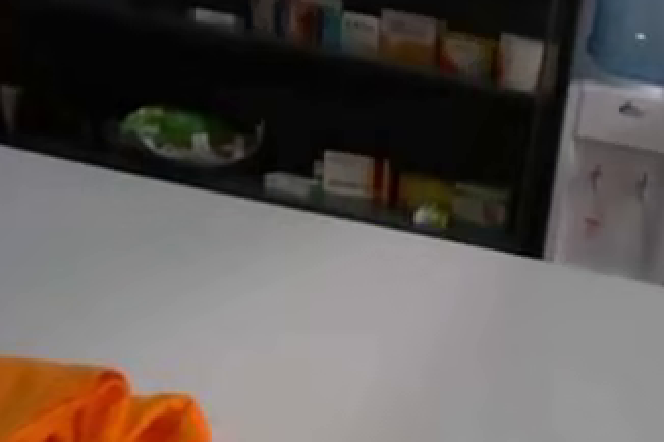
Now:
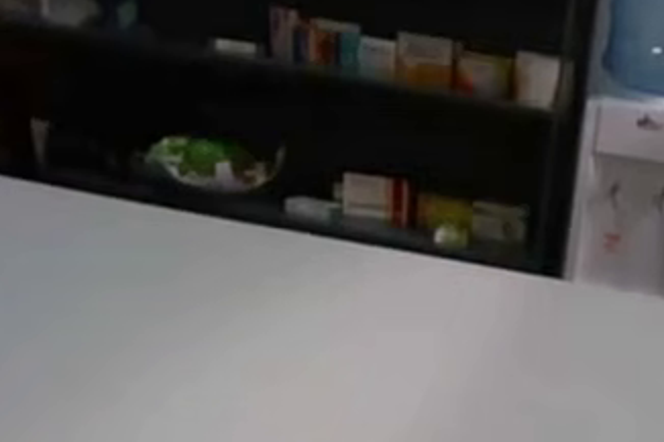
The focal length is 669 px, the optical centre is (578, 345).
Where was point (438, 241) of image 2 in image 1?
[418, 221]
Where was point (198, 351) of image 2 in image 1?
[173, 319]
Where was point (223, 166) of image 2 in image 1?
[200, 138]
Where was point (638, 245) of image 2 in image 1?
[618, 231]
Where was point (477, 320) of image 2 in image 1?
[453, 297]
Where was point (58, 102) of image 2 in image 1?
[28, 67]
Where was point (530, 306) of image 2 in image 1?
[506, 285]
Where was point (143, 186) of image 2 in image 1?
[117, 155]
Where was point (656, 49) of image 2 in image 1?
[641, 35]
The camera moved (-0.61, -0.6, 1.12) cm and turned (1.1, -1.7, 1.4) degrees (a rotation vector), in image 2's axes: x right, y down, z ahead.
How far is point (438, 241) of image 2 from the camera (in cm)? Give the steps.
Same point in image 1: (418, 221)
Lens distortion: small
Corrected for the turn = (418, 221) rotated by (-1.1, 1.7, -1.4) degrees = (437, 239)
Disparity in y = 239 - 241 = -2 px, too small to triangulate
Depth ~ 174.1 cm
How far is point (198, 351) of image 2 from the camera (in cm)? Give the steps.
Same point in image 1: (173, 319)
Lens distortion: small
Corrected for the turn = (173, 319) rotated by (-1.1, 1.7, -1.4) degrees = (199, 342)
Disparity in y = 342 - 351 = -9 px, too small to triangulate
Depth ~ 44.0 cm
